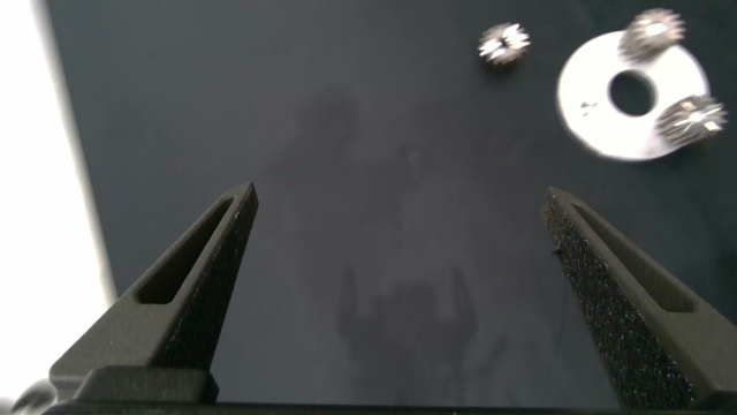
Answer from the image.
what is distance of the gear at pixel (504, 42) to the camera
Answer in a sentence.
I'd estimate 0.372 m.
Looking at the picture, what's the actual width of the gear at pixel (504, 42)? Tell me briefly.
0.047 m or so.
